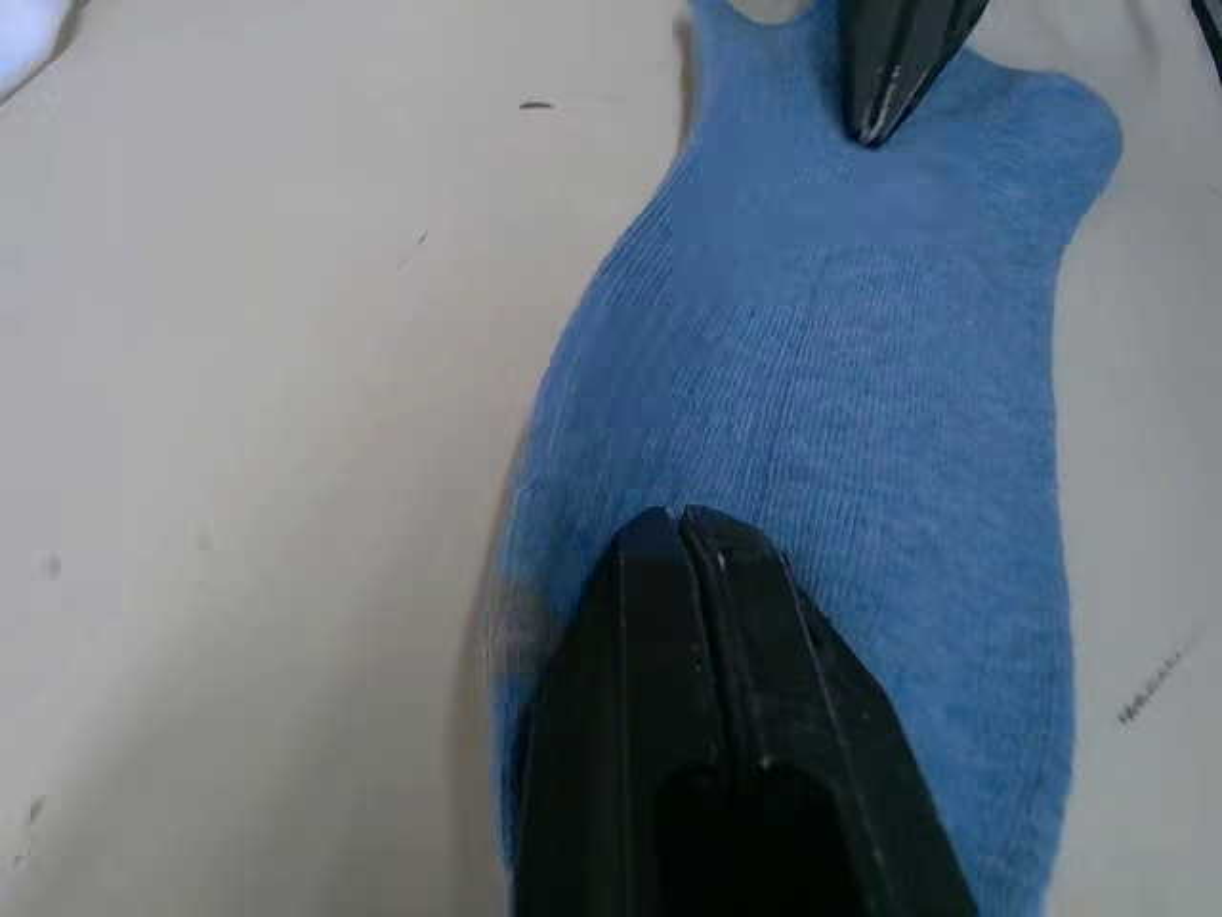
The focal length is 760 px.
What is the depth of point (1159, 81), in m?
0.20
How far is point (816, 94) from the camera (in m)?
0.16
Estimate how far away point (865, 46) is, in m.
0.15
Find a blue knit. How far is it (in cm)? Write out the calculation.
Location: (808, 348)
Opposite edges: (557, 347), (1057, 503)
Span in the image = √((1057 − 557)² + (503 − 347)²) = 524 px
True span ≈ 7.5 cm
Distance from the camera = focal length × true span / span in the image = 760 × 7.5 / 524 = 10.9 cm
